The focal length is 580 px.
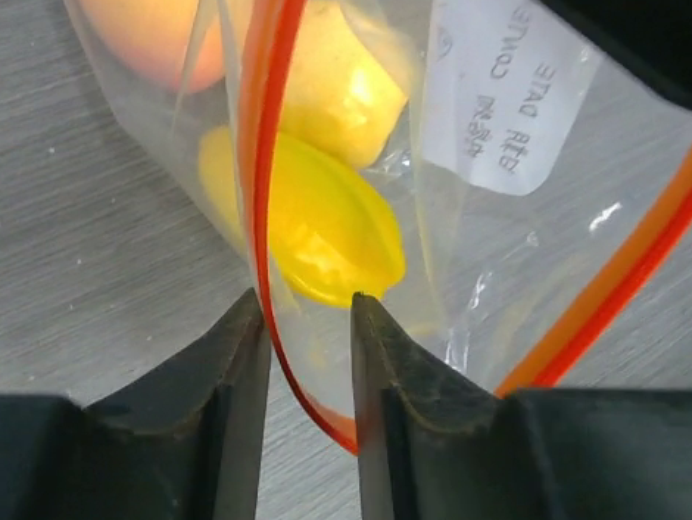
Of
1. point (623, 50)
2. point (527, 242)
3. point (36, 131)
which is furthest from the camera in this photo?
point (527, 242)

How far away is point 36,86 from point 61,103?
1.3 cm

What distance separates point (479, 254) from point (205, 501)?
1.007ft

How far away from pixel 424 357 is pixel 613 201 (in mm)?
345

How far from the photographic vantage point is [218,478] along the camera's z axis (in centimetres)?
7.2

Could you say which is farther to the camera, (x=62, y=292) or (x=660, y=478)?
(x=62, y=292)

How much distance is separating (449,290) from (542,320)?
0.07m

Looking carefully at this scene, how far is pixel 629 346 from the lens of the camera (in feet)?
1.32

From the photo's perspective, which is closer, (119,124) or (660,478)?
(660,478)

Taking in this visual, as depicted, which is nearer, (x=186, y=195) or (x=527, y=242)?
(x=186, y=195)

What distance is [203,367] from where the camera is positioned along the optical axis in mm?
93

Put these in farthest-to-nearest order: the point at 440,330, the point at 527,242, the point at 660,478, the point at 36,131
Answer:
the point at 527,242 > the point at 440,330 > the point at 36,131 > the point at 660,478

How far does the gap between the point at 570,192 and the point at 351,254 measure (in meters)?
0.22

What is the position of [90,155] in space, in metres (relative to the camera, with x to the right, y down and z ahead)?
(-0.121, -0.049, 0.266)

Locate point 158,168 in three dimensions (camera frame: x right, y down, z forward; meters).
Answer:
(-0.092, -0.045, 0.278)

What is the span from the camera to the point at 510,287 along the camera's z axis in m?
0.36

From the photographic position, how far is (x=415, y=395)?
8.4cm

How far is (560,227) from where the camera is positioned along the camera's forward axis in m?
0.38

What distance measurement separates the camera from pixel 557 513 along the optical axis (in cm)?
3.4

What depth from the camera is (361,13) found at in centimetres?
29.2

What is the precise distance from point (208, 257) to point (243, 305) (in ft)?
0.55

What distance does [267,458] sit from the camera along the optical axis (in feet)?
0.99

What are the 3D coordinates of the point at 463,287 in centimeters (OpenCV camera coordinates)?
(7.0, 1.6, 35.0)
